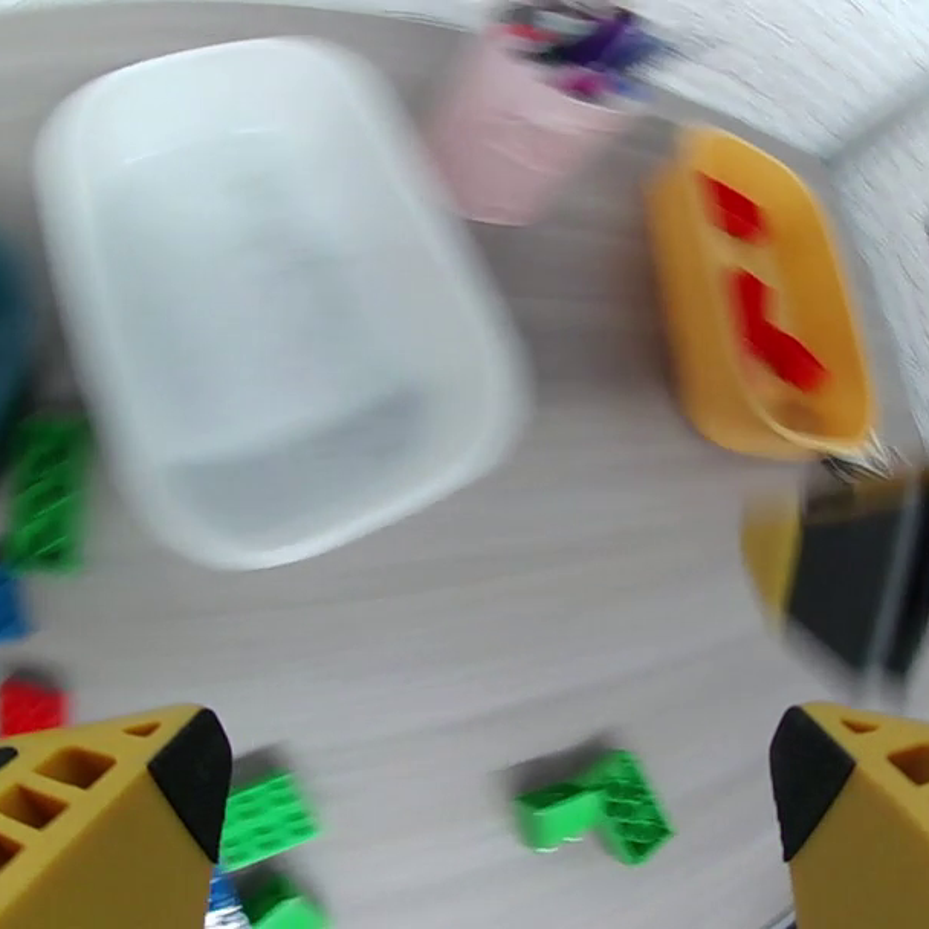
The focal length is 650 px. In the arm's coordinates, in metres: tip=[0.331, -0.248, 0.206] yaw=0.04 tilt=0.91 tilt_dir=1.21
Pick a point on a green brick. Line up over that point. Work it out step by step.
Green brick: at (271, 821)
Where the gripper would land: (276, 696)
Gap right in the picture ≈ -0.005 m
Gap up in the picture ≈ -0.055 m
Picture right, in the arm's axes = (cos(yaw), sin(yaw)) = (cos(0.04), sin(0.04)) = (0.999, 0.040)
Picture up, in the arm's axes = (-sin(yaw), cos(yaw)) = (-0.040, 0.999)
Move = gap right · picture right + gap up · picture up = -0.005 · (0.999, 0.040) + (-0.055) · (-0.040, 0.999) = (-0.003, -0.055) m
Goal = tip + move = (0.331, -0.248) + (-0.003, -0.055) = (0.328, -0.303) m
Length of the move = √((-0.003)² + (-0.055)²) = 0.055 m
Lined up before the move (within 0.02 m)? 0.055 ≥ 0.02, so no
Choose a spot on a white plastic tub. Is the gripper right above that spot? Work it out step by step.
White plastic tub: at (297, 356)
Where the gripper would land: (276, 696)
Gap right in the picture ≈ -0.004 m
Gap up in the picture ≈ 0.158 m
Picture right, in the arm's axes = (cos(yaw), sin(yaw)) = (cos(0.04), sin(0.04)) = (0.999, 0.040)
Picture up, in the arm's axes = (-sin(yaw), cos(yaw)) = (-0.040, 0.999)
Move = gap right · picture right + gap up · picture up = -0.004 · (0.999, 0.040) + 0.158 · (-0.040, 0.999) = (-0.010, 0.158) m
Goal = tip + move = (0.331, -0.248) + (-0.010, 0.158) = (0.321, -0.090) m
Length of the move = √((-0.010)² + 0.158²) = 0.158 m
Lined up (within 0.02 m)? 0.158 ≥ 0.02, so no
